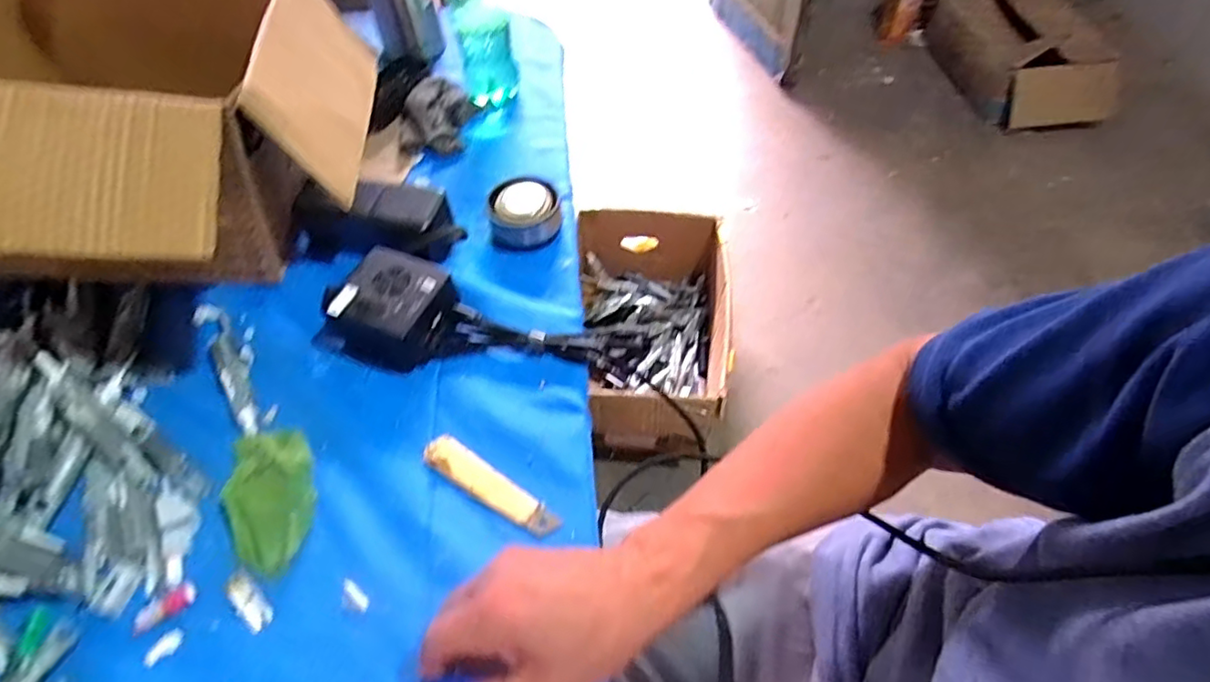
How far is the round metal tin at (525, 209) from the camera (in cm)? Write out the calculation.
Opposite edges: (488, 213), (561, 213)
Physical size across the line of sight: about 6.9 cm
Size in the image = 561 - 488 = 73 px
Focal length: about 610 px
Distance = focal length * physical size / size in the image = 610 * 6.9 / 73 = 57.7 cm
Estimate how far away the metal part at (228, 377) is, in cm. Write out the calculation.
Opposite edges: (206, 303), (258, 432)
Physical size across the line of sight: about 11.0 cm
Size in the image = sqrt((258 - 206)^2 + (432 - 303)^2) = 139 px
Distance = focal length * physical size / size in the image = 610 * 11.0 / 139 = 48.3 cm
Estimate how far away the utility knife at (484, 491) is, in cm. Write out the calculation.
Opposite edges: (429, 442), (551, 532)
Physical size across the line of sight: about 10.6 cm
Size in the image = sqrt((551 - 429)^2 + (532 - 442)^2) = 152 px
Distance = focal length * physical size / size in the image = 610 * 10.6 / 152 = 42.5 cm
